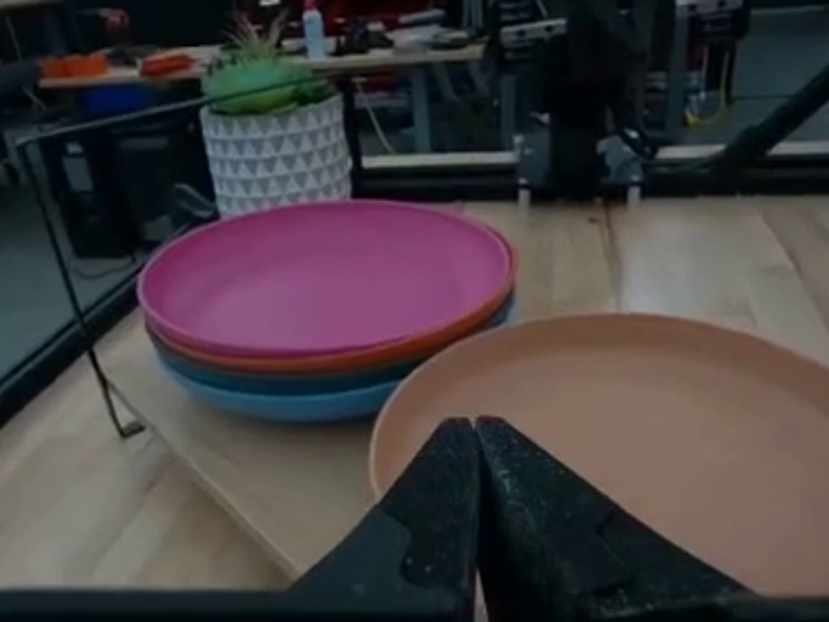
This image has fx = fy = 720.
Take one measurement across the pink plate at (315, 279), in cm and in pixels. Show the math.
Physical size ≈ 19.3 cm
Edge pixels: (141, 297), (512, 260)
Apparent size = √((512 − 141)² + (297 − 260)²) = 373 px
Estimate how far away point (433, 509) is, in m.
0.074
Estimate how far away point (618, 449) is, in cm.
29.2
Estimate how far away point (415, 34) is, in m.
3.046
